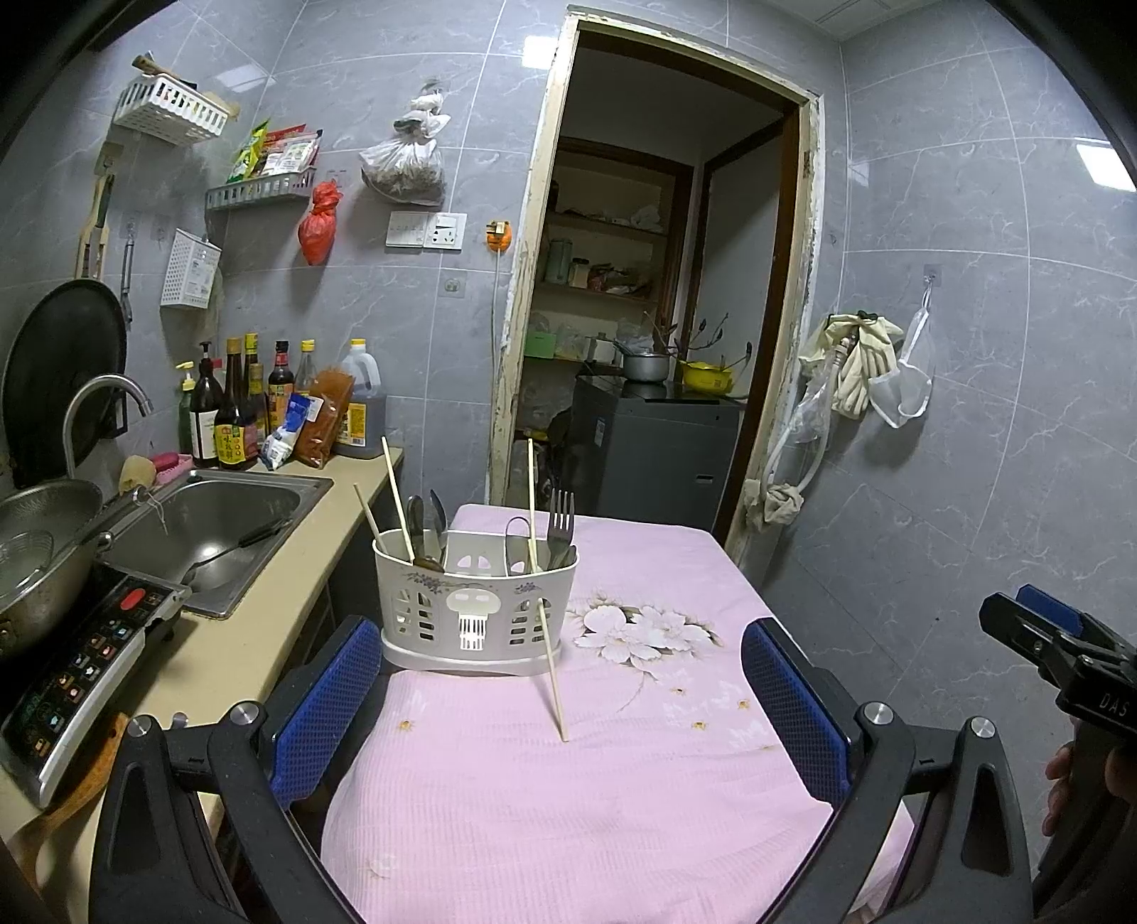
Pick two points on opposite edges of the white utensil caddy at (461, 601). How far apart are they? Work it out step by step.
Actual size ~ 17.1 cm
Opposite edges: (380, 595), (565, 610)
Size in pixels = sqrt((565 - 380)**2 + (610 - 595)**2) = 186 px
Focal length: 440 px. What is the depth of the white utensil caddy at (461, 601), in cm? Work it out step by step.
Distance from the camera = focal length * actual size / size in pixels = 440 * 17.1 / 186 = 40.5 cm
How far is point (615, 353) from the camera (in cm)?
214.4
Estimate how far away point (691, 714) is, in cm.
37.7
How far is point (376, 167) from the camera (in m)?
0.627
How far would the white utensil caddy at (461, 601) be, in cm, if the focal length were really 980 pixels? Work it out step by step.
Distance from the camera = focal length * actual size / size in pixels = 980 * 17.1 / 186 = 90.1 cm
